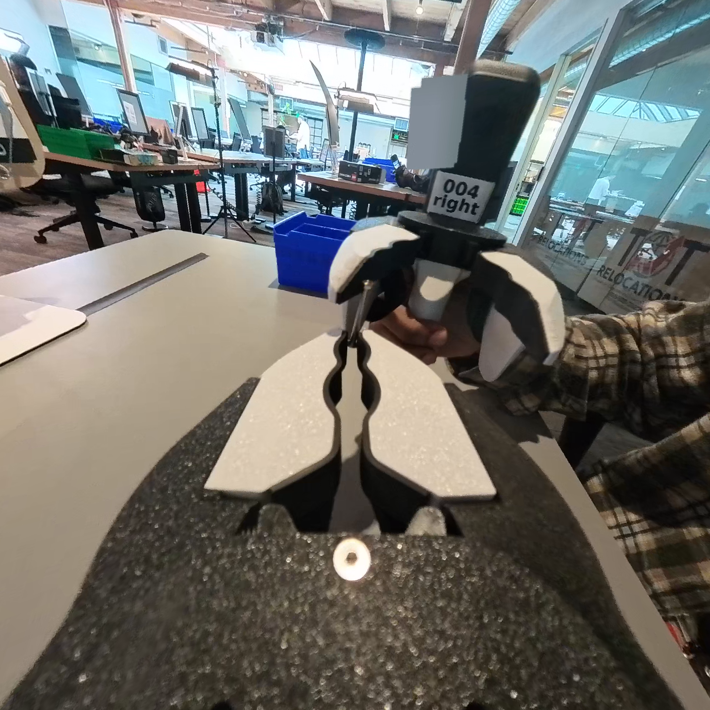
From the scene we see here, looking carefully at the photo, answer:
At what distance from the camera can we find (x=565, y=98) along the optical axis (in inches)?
145.59

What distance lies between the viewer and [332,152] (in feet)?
6.732

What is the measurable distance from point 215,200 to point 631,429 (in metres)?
5.684

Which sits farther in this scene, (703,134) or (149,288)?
(703,134)

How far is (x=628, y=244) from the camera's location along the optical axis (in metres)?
2.347

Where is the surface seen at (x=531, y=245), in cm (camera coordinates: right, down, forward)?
(221.6, -137.4, 374.7)

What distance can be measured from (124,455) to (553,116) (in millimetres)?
5565

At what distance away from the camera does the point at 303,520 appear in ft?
0.698

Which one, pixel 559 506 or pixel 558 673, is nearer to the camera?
pixel 558 673

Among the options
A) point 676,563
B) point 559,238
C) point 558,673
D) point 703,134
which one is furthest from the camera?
point 559,238

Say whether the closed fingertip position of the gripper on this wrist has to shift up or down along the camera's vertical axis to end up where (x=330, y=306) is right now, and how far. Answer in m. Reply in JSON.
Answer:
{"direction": "up", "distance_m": 0.076}

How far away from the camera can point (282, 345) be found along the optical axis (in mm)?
396

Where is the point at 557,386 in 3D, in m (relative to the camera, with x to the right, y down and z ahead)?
(0.223, 0.035, 0.329)

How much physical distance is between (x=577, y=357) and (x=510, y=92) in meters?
0.264

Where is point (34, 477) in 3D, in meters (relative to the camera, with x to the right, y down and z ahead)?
(-0.226, 0.086, 0.210)

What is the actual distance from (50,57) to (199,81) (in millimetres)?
5313

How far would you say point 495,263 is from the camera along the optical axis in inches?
5.98

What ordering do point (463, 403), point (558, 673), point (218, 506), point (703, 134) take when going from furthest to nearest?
point (703, 134), point (463, 403), point (218, 506), point (558, 673)

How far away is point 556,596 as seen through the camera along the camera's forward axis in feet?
0.151

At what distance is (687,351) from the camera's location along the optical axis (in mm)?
294

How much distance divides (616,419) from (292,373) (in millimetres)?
431

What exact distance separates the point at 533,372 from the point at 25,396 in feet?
1.595

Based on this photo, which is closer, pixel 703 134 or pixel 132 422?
pixel 132 422

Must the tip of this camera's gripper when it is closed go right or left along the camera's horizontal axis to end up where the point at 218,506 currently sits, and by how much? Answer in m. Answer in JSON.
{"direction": "left", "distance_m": 0.027}

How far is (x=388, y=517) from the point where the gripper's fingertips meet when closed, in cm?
15.7

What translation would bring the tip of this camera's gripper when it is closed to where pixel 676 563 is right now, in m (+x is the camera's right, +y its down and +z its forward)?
(0.278, 0.190, 0.114)

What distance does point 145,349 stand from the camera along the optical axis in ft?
1.137
